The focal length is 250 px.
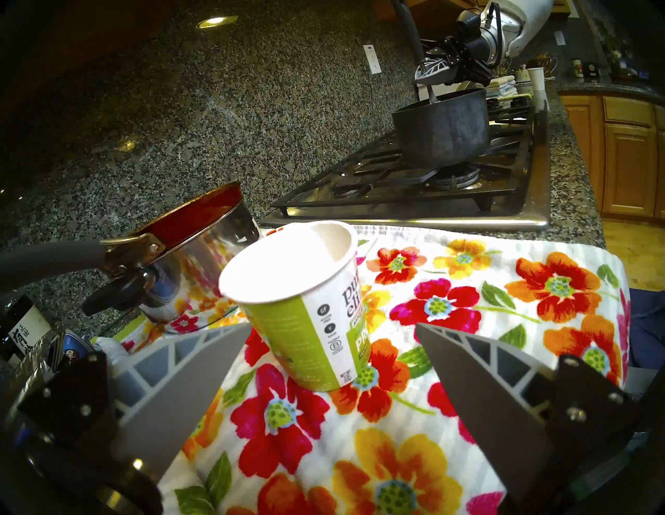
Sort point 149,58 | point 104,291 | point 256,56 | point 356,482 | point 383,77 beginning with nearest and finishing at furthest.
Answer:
1. point 356,482
2. point 104,291
3. point 149,58
4. point 256,56
5. point 383,77

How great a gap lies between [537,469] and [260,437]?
16.2 cm

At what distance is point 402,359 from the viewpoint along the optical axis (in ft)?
0.560

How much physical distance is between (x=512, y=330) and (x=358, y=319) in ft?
0.340

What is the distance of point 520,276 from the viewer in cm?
18.7

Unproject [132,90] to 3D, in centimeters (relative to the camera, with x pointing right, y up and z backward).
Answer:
(-37.7, 31.7, -38.5)

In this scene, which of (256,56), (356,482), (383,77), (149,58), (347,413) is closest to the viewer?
(356,482)

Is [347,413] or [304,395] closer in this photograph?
[347,413]

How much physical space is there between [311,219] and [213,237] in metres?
0.212

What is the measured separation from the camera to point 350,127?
82.7cm

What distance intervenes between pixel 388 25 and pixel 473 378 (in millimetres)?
1375

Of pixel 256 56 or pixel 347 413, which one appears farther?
pixel 256 56

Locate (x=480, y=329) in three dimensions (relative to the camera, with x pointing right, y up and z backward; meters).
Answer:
(0.102, -0.049, -0.166)

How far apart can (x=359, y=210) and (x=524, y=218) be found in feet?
0.748

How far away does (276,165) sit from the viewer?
639 mm

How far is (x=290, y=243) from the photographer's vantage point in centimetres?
18.4

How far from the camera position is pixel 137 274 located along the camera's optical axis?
209 mm

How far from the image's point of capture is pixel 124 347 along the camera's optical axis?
31.5 cm

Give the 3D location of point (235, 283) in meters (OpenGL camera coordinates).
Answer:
(-0.056, -0.014, -0.144)

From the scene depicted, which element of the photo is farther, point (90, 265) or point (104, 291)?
point (104, 291)

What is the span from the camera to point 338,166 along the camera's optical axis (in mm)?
691

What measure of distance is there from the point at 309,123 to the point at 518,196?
0.606 m

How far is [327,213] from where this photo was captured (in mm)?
446
